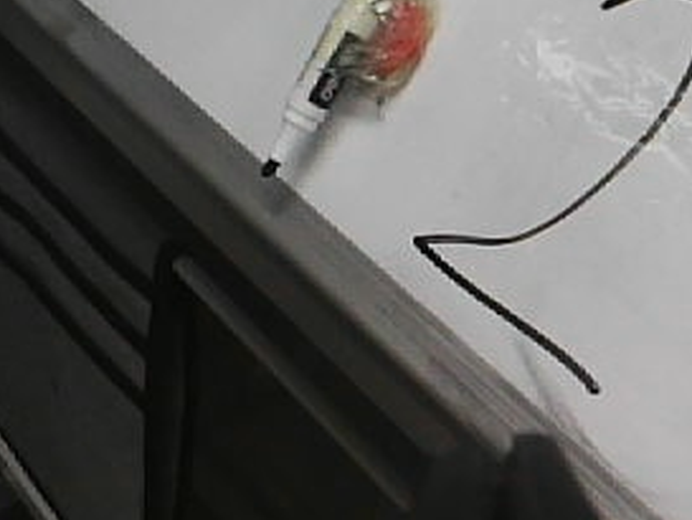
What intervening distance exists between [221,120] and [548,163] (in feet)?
0.493

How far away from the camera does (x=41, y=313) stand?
77.4cm

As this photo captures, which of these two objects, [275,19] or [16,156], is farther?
[16,156]

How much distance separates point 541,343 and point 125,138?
0.238m

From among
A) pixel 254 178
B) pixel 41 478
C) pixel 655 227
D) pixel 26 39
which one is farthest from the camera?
pixel 41 478

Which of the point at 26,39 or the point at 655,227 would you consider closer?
the point at 655,227

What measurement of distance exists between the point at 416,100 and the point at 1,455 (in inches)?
24.11

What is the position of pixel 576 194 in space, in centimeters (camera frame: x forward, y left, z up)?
(38.2, -7.2, 2.0)

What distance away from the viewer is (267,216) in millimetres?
455

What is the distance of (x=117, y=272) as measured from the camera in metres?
0.665

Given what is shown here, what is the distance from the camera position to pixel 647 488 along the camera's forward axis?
0.348m

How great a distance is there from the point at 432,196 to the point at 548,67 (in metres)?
0.059

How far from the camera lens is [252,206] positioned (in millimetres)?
460

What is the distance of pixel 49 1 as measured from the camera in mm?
567

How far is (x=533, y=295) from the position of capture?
1.261ft

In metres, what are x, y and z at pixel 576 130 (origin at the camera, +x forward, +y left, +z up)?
(0.386, -0.073, 0.041)

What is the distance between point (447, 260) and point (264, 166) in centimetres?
7.6

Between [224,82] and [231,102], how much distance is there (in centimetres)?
1.0

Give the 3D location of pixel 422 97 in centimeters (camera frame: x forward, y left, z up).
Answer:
(42.8, -2.6, 5.6)

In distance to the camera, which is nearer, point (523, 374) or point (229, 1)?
point (523, 374)

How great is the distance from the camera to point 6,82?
71.8 cm

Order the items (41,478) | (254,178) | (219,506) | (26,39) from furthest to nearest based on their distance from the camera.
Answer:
(41,478), (219,506), (26,39), (254,178)

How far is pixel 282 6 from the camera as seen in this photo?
479 millimetres
